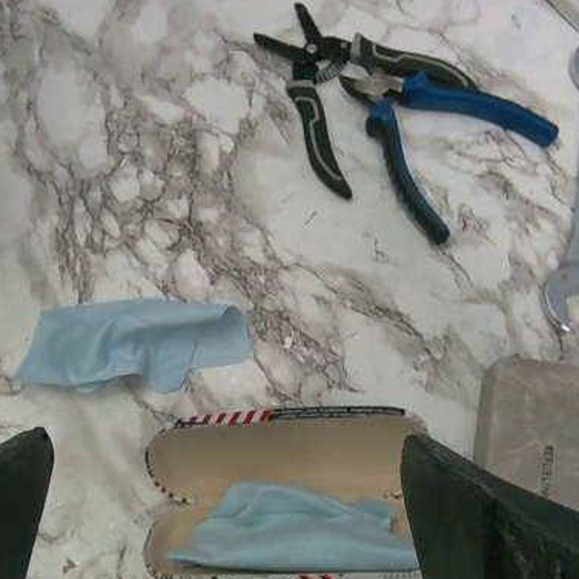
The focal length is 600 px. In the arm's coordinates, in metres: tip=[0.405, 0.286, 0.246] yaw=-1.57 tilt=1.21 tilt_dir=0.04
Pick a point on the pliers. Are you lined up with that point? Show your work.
Pliers: pixel (416, 92)
Spot straight below the gripper: (272, 522)
Offset right in the picture ≈ 0.108 m
Offset up in the picture ≈ 0.290 m
Picture right, in the arm's axes = (cos(yaw), sin(yaw)) = (cos(-1.57), sin(-1.57)) = (0.001, -1.000)
Picture up, in the arm's axes = (-sin(yaw), cos(yaw)) = (1.000, 0.001)
Move = offset right · picture right + offset up · picture up = 0.108 · (0.001, -1.000) + 0.290 · (1.000, 0.001) = (0.290, -0.108) m
Goal = tip + move = (0.405, 0.286) + (0.290, -0.108) = (0.695, 0.178) m
Length of the move = √(0.290² + (-0.108)²) = 0.309 m
Lined up (within 0.02 m)? 0.309 ≥ 0.02, so no
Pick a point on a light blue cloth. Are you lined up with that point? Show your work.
Light blue cloth: pixel (85, 346)
Spot straight below the gripper: (272, 522)
Offset right in the picture ≈ -0.120 m
Offset up in the picture ≈ 0.114 m
Picture right, in the arm's axes = (cos(yaw), sin(yaw)) = (cos(-1.57), sin(-1.57)) = (0.001, -1.000)
Picture up, in the arm's axes = (-sin(yaw), cos(yaw)) = (1.000, 0.001)
Move = offset right · picture right + offset up · picture up = -0.120 · (0.001, -1.000) + 0.114 · (1.000, 0.001) = (0.114, 0.120) m
Goal = tip + move = (0.405, 0.286) + (0.114, 0.120) = (0.519, 0.406) m
Length of the move = √(0.114² + 0.120²) = 0.166 m
Lined up (within 0.02 m)? 0.166 ≥ 0.02, so no
